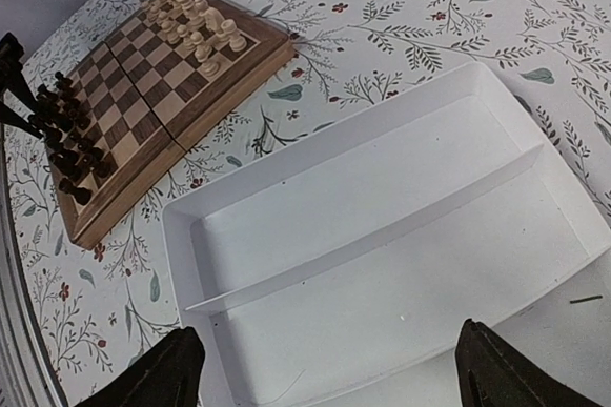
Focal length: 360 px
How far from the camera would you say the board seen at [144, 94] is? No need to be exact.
34 centimetres
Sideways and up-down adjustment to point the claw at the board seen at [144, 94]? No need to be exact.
19 centimetres left; 1 centimetre up
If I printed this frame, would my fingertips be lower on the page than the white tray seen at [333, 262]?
yes
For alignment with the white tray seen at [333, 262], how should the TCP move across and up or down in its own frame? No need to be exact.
1 centimetre right, 7 centimetres down
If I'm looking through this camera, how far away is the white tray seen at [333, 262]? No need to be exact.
23 centimetres
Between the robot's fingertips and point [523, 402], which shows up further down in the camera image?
point [523, 402]
